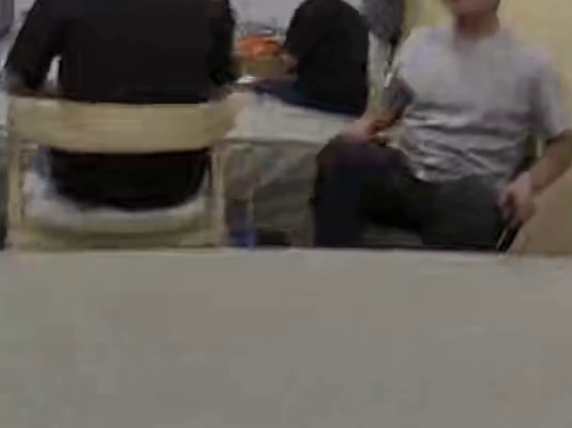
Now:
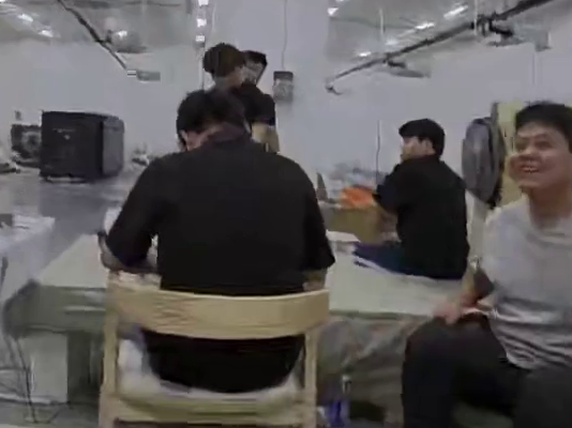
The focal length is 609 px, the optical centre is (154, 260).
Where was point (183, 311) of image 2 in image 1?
[89, 126]
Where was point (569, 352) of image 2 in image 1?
[484, 162]
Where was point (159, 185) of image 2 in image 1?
[59, 3]
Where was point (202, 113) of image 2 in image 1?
out of view
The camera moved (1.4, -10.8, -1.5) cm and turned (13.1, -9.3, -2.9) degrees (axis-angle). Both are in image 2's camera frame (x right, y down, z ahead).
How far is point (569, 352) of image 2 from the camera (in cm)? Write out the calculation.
Match in image 1: (484, 162)
Lens distortion: too large to triangulate
Depth by eye ~ 133.4 cm
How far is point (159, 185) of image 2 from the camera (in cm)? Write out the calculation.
Match in image 1: (59, 3)
Lens distortion: too large to triangulate
Depth by eye ~ 147.3 cm
